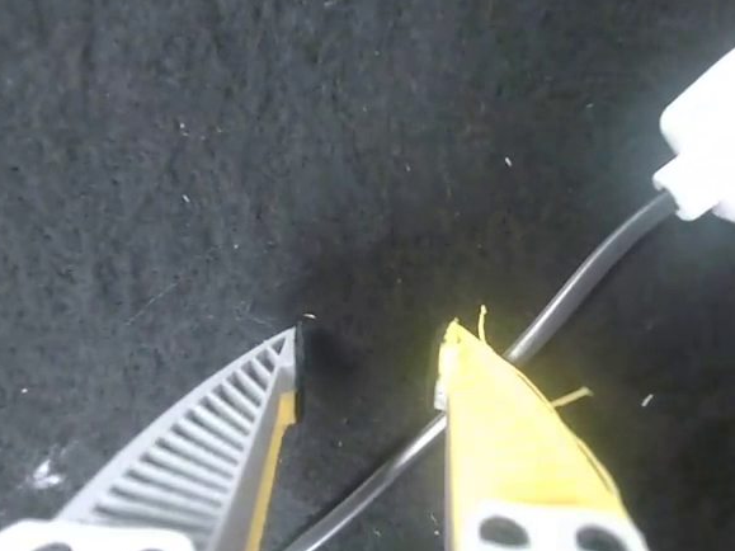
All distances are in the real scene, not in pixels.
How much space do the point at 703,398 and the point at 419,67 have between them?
96mm

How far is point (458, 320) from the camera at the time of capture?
0.416ft

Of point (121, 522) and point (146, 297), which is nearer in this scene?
point (121, 522)

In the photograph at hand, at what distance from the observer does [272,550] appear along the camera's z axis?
13.5 centimetres

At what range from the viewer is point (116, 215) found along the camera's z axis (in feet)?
0.397

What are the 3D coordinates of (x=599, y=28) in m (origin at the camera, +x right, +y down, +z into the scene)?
(0.047, -0.050, 0.118)

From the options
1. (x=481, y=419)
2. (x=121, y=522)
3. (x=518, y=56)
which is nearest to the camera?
(x=121, y=522)

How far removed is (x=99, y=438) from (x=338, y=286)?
63mm

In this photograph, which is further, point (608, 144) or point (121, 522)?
point (608, 144)

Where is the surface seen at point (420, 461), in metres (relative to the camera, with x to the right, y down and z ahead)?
(0.012, 0.042, 0.132)

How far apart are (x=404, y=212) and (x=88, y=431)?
0.085 m

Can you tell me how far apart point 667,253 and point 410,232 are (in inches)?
2.17

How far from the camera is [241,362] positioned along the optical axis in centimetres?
10.8

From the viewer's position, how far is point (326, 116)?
11.9cm

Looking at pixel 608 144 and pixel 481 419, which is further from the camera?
pixel 608 144

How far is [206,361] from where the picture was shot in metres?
0.127

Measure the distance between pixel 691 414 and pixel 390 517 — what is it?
0.071m

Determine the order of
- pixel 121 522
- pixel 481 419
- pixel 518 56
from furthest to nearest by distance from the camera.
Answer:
1. pixel 518 56
2. pixel 481 419
3. pixel 121 522

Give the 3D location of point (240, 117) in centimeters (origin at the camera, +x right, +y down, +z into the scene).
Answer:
(-2.6, -3.3, 11.8)

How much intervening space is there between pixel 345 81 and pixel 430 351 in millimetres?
60

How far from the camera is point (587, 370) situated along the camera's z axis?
0.129 meters

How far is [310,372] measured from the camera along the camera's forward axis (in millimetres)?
128

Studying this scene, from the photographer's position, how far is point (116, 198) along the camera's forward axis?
0.395ft
